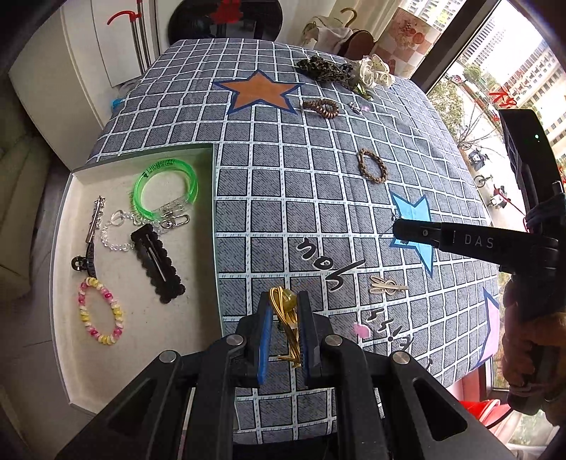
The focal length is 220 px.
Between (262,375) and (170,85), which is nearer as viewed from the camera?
(262,375)

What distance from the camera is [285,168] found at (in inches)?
10.45

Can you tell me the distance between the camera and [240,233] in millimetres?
229

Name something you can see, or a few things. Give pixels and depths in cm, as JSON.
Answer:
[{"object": "tray", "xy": [142, 357], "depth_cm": 16.4}, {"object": "bead", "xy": [289, 299], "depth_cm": 12.4}]

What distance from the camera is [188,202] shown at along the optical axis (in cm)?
21.6

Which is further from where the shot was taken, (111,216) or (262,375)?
(111,216)

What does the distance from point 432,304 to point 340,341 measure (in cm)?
26.6

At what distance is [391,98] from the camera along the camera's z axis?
1.316 feet

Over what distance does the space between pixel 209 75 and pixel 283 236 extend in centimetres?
34.4

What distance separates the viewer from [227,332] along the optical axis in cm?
19.6

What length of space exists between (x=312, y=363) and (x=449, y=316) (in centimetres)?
31.4

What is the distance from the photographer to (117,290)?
17.8cm

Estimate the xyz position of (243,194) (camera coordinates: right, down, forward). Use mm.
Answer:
(-48, -54, 244)

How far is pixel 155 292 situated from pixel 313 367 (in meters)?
0.187

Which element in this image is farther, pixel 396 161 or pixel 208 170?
pixel 396 161

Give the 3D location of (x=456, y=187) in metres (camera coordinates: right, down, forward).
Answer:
(0.364, -0.114, 0.349)

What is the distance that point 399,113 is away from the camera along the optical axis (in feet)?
1.251

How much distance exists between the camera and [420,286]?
0.255 m
